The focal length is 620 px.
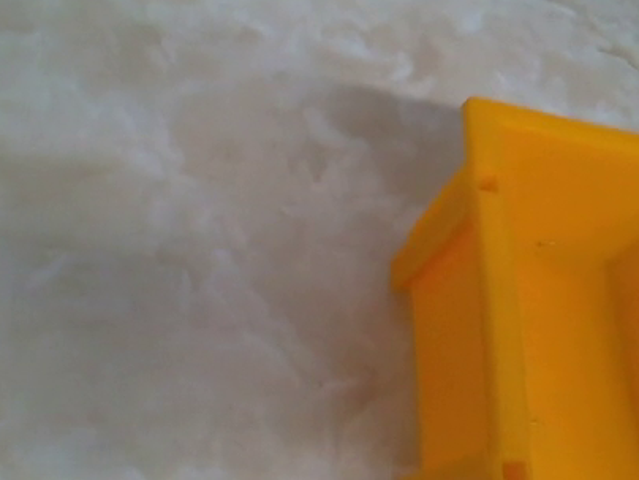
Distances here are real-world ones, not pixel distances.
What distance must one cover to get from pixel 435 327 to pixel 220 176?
0.111 meters

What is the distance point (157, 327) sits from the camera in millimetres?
230

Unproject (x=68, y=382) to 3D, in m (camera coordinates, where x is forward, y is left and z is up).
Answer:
(0.212, 0.088, -0.050)

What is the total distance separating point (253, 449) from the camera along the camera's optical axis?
0.217 metres

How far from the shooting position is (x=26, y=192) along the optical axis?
24.3 centimetres

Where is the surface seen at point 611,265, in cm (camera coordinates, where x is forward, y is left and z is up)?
(29.2, -13.6, -1.2)

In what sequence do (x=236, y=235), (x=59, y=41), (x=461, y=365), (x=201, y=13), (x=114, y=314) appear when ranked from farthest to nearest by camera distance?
(x=201, y=13) → (x=59, y=41) → (x=236, y=235) → (x=114, y=314) → (x=461, y=365)

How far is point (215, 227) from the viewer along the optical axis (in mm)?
257

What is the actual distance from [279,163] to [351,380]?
102 millimetres

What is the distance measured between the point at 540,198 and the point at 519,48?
14.6 cm

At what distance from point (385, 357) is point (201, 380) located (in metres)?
0.074

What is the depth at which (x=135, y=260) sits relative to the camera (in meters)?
0.241

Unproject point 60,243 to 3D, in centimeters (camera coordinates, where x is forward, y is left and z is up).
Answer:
(23.6, 9.9, -0.1)

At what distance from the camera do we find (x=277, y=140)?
0.939ft

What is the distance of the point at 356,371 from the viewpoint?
24.2 centimetres

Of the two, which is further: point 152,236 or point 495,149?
point 152,236

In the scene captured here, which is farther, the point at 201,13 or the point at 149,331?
the point at 201,13

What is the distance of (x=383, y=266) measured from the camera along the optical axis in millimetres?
268

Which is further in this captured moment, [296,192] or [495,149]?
[296,192]

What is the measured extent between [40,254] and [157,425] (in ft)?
0.260

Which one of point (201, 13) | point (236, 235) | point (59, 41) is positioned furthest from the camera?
point (201, 13)

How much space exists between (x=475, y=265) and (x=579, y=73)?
21.9 cm

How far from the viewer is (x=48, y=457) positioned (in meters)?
0.199
